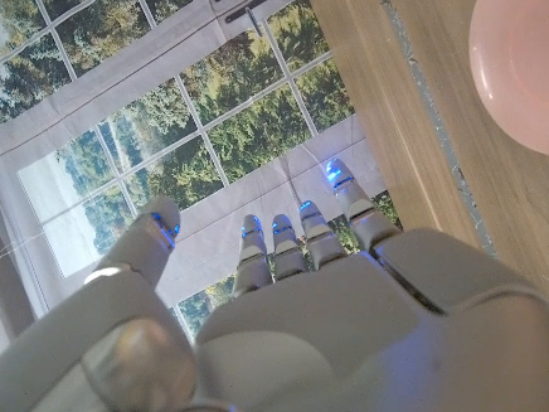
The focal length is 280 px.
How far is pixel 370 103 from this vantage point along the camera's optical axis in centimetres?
43.0

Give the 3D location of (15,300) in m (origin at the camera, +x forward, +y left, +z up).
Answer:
(0.599, 0.536, -0.180)

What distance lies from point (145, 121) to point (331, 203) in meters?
0.399

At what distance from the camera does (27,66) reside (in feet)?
1.965

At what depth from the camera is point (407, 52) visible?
27.1cm

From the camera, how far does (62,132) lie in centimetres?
59.1

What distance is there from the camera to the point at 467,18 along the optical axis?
184 millimetres

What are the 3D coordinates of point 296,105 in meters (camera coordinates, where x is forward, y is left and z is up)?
(0.539, -0.043, 0.177)

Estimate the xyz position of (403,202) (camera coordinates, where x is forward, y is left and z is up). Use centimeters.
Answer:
(46.1, -21.4, 0.6)

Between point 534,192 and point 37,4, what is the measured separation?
866 millimetres

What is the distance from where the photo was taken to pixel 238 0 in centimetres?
54.0

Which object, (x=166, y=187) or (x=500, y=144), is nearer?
(x=500, y=144)

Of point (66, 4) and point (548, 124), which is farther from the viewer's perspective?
point (66, 4)

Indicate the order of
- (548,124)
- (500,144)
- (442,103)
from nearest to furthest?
(548,124)
(500,144)
(442,103)

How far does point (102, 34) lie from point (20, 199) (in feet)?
1.174

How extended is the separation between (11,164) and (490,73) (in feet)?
2.653

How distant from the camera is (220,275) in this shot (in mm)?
560

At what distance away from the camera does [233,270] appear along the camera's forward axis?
557mm

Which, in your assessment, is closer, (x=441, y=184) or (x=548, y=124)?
(x=548, y=124)

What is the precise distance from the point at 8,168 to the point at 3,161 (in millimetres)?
17

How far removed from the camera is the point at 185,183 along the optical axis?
1.850 ft

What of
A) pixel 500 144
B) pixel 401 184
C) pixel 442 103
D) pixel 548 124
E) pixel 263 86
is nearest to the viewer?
pixel 548 124

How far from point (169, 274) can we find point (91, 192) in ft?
0.735
